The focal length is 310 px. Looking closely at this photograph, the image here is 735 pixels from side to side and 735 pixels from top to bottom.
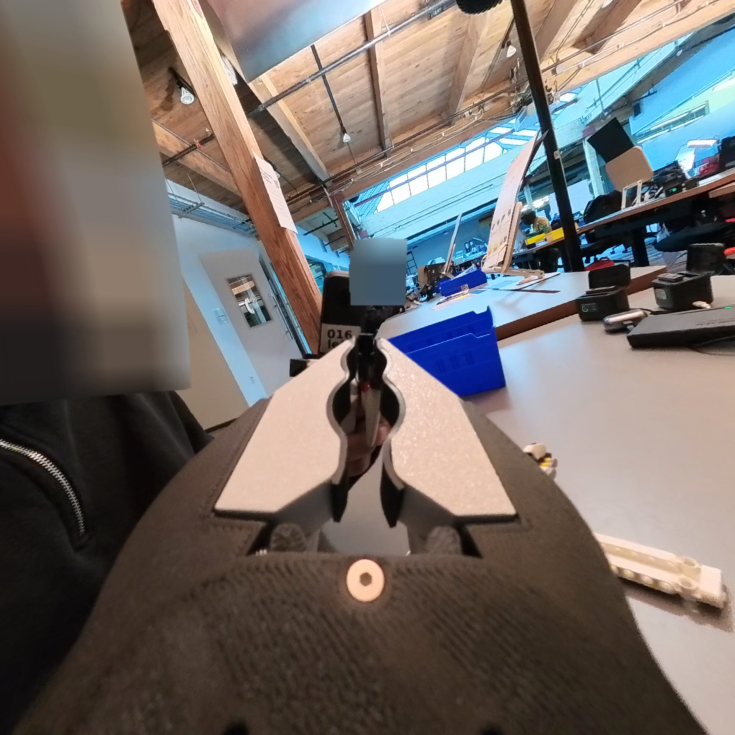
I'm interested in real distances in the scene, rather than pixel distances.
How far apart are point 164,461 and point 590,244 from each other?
493.4 centimetres

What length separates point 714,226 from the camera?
204.3cm

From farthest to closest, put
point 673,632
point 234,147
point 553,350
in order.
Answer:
1. point 234,147
2. point 553,350
3. point 673,632

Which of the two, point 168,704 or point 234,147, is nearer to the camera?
point 168,704

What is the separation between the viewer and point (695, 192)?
166.9 centimetres

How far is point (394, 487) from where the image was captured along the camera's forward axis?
7.2 cm

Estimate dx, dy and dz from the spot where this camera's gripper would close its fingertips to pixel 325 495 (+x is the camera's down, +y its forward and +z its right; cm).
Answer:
(4.3, -8.3, -0.9)

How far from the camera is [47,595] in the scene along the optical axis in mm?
206

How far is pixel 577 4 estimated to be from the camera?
12.193 feet

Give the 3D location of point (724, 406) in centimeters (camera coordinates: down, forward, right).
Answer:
(3.6, 28.3, 32.8)

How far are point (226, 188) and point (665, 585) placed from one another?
5.57 meters

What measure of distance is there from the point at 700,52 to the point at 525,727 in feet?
27.49

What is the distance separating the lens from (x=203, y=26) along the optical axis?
1.71 m

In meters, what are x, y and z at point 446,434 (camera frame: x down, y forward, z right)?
(0.018, 0.082, 0.021)

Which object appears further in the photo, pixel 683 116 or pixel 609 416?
pixel 683 116

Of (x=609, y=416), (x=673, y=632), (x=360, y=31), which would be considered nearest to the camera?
(x=673, y=632)

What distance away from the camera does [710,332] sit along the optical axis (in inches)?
14.57

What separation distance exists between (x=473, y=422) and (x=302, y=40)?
2.55 metres

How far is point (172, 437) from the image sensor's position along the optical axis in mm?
368

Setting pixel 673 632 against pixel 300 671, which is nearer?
pixel 300 671

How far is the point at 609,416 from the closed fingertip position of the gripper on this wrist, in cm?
32.2

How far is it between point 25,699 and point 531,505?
0.31m

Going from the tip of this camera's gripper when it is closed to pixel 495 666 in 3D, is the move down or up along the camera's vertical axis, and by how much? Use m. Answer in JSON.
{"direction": "down", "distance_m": 0.055}

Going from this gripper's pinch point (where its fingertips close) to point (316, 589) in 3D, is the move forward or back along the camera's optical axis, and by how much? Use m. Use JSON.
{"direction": "back", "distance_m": 0.104}

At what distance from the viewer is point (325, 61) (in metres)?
3.39

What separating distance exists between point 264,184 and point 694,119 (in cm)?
680.4

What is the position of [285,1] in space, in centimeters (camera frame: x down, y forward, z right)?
(-203.2, 171.3, -45.4)
